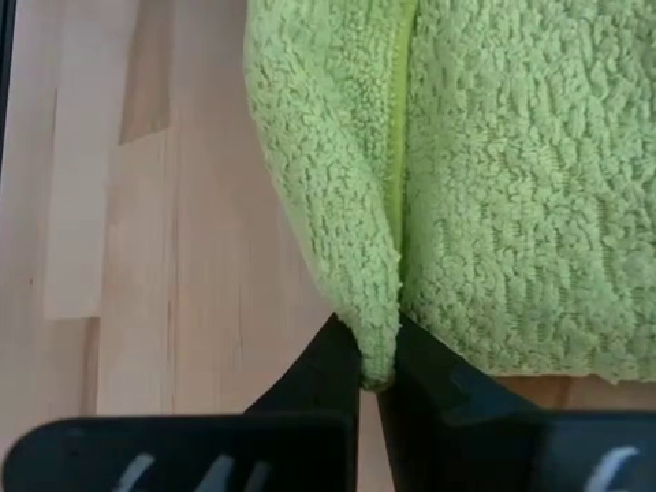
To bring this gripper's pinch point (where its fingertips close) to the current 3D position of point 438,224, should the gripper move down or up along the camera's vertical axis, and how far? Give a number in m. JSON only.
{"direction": "up", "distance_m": 0.024}

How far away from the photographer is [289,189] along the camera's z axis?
10.4cm

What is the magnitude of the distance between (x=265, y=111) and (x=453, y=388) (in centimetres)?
7.7

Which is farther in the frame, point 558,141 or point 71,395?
point 71,395

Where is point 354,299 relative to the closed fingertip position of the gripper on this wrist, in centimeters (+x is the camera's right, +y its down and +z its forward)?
(-0.4, -0.8, -1.6)

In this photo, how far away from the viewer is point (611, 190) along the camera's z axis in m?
0.091

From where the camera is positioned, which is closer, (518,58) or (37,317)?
(518,58)

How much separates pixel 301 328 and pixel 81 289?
0.370ft

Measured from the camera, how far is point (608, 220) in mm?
91

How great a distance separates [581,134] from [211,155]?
0.371 ft

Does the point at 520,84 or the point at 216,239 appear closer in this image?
the point at 520,84

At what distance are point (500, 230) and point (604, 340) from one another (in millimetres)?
30

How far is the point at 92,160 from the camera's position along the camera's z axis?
7.63 inches

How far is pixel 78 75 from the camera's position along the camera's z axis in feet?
0.683

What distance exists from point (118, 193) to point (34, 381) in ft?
0.309

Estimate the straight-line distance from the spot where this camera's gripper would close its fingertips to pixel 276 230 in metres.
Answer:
0.044

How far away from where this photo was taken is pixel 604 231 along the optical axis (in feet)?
0.298

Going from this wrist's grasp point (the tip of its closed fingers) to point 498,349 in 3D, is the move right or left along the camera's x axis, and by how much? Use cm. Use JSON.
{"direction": "right", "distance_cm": 2.7}

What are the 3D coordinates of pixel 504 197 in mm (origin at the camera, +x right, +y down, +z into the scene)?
(39, -11, 99)

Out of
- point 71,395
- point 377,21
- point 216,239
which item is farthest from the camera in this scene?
point 71,395

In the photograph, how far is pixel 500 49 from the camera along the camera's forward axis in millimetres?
103

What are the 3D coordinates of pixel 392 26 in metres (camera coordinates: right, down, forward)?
(0.017, -0.058, 0.116)

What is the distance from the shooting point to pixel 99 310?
0.177 meters

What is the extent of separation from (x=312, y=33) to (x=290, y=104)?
0.91 inches

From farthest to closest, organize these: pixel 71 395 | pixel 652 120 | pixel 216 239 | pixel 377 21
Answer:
pixel 71 395 > pixel 216 239 > pixel 377 21 > pixel 652 120

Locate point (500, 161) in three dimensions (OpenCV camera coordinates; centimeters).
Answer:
(3.9, -1.9, 10.0)

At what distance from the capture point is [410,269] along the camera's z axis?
0.350ft
